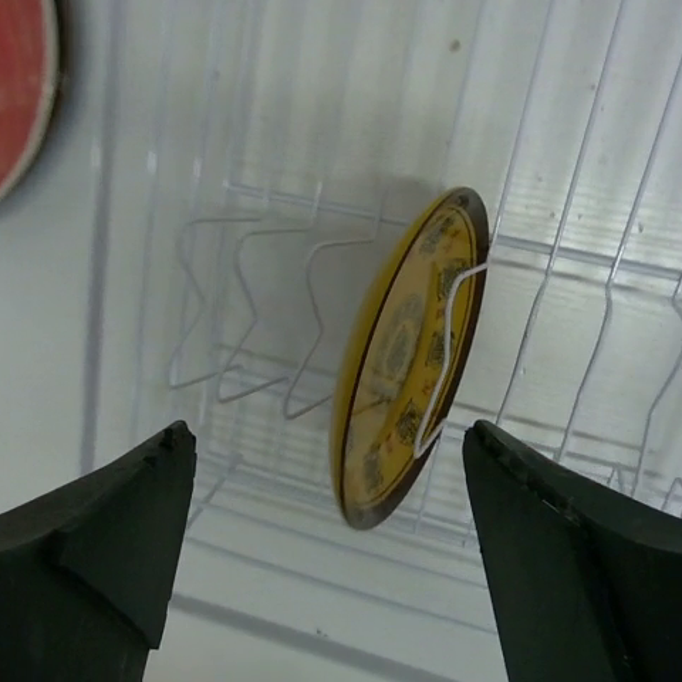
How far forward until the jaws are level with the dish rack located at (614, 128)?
17.6 centimetres
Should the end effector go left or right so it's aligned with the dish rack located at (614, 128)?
right
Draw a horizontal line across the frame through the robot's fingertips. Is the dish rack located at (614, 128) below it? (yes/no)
no
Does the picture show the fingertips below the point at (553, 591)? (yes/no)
no
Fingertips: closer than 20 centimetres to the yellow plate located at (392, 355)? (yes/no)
yes
